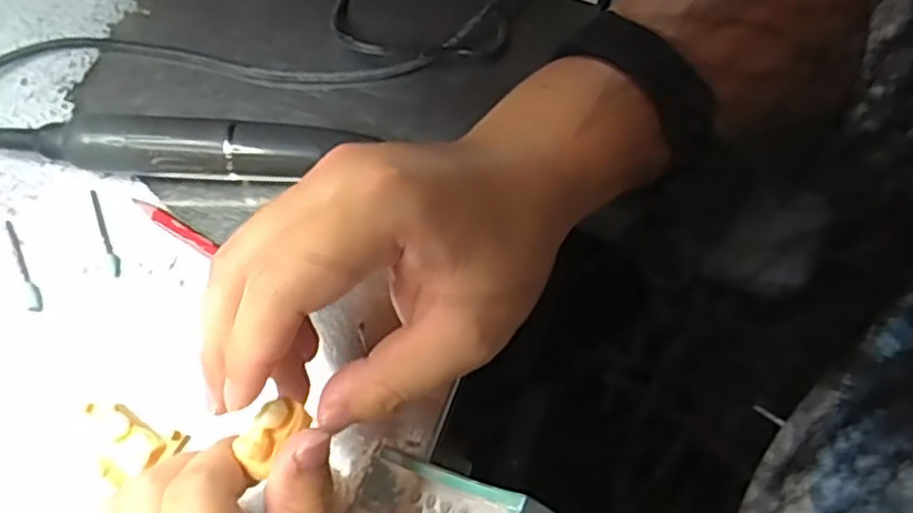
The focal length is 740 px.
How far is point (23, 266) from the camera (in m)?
0.34
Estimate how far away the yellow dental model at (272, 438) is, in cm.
23.8
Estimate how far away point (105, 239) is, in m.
0.34
